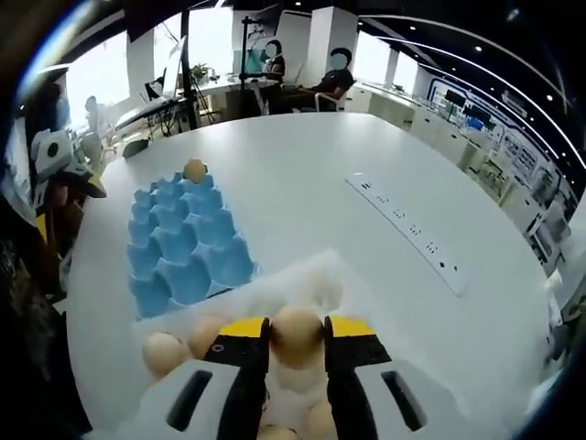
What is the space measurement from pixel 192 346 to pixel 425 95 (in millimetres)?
8185

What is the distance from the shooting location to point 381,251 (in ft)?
0.83

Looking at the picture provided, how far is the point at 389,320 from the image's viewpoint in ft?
0.60

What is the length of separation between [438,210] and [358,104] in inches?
121.68

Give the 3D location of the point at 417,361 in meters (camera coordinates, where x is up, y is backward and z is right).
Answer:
(-0.152, -0.147, 0.137)

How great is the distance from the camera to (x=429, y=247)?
10.44 inches

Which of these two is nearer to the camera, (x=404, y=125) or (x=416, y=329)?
(x=416, y=329)

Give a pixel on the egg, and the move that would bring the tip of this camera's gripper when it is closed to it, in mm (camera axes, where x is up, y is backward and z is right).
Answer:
(296, 334), offset (-6, 28, -11)

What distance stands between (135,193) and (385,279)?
1.348 ft

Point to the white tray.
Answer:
(385, 341)

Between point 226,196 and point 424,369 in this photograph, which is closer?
point 424,369

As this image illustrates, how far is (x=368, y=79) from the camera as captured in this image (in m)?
4.09

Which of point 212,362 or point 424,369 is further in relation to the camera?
point 424,369

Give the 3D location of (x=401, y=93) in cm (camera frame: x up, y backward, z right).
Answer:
(402.7, -414.4, 317.1)

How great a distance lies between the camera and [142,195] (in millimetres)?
252

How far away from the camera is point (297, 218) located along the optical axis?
28.1 cm

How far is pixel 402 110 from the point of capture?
2.59m

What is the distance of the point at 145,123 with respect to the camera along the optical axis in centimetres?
261.0

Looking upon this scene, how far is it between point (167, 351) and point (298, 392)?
108mm
